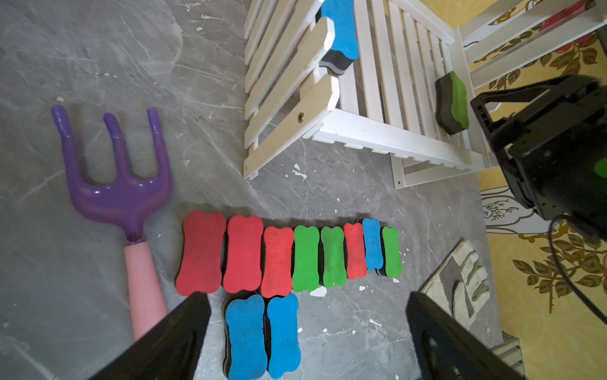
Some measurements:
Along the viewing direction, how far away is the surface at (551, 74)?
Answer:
57.8 cm.
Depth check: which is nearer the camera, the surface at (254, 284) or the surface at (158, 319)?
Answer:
The surface at (158, 319).
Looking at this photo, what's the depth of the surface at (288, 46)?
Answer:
16.9 cm.
